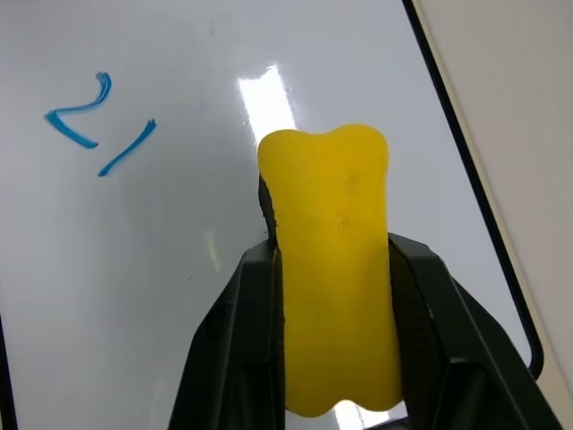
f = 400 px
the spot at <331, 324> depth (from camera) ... 3.3 inches
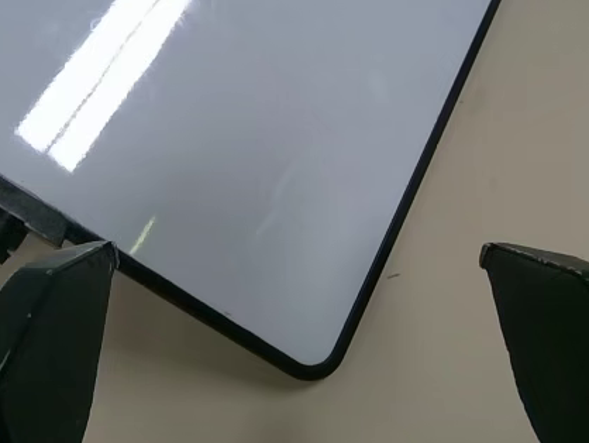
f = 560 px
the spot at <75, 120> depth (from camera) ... 6.0 inches
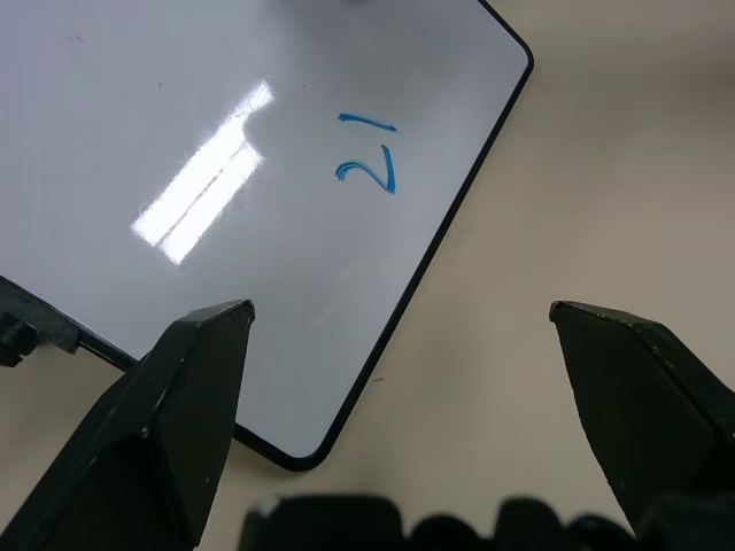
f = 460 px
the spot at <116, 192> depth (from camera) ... 6.0 inches
